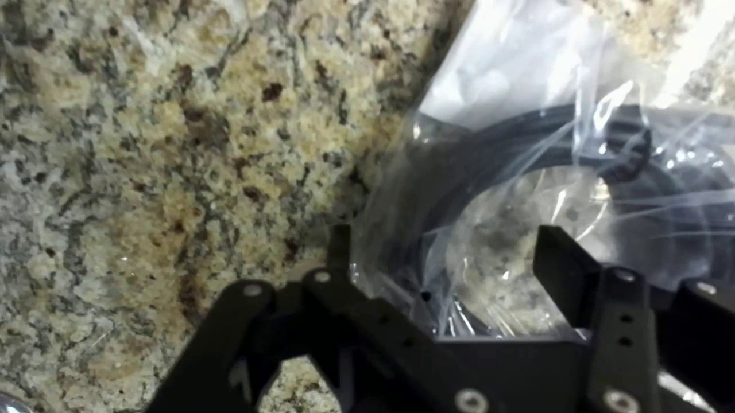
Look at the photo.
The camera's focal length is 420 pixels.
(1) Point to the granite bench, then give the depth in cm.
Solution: 172,172, 16.8 cm
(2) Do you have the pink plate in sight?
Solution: No.
